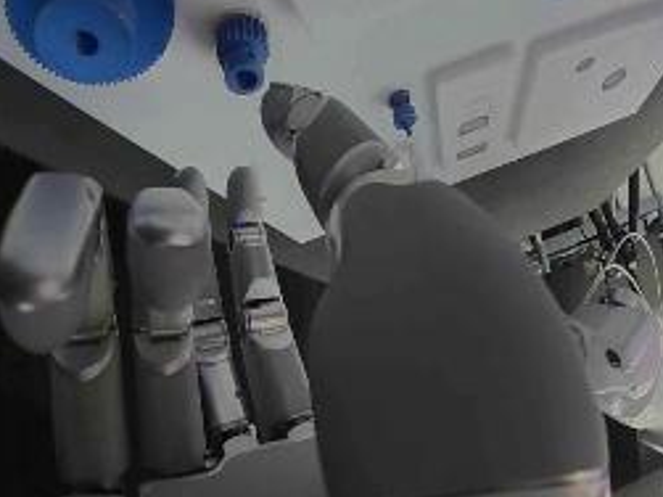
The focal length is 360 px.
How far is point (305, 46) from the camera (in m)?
0.151
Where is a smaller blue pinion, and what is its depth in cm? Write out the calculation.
Position in the image: (244, 48)
Endpoints: (217, 54), (268, 54)
Size in pixels = 268 − 217 = 51 px
Physical size ≈ 1.9 cm
Depth = focal length × physical size / size in pixels = 360 × 1.9 / 51 = 13.4 cm
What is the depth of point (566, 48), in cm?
16.8
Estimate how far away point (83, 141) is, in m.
0.161
